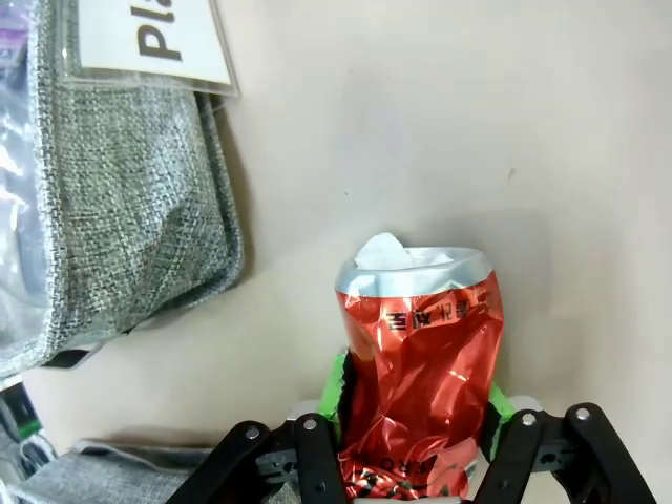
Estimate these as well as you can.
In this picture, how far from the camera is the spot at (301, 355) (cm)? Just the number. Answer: 16.2
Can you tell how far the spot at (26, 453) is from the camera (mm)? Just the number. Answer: 478
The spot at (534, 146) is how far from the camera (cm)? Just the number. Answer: 12.4
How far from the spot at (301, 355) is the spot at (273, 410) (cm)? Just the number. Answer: 3.5
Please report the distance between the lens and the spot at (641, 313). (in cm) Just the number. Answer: 12.0
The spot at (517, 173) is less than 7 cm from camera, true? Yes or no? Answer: no
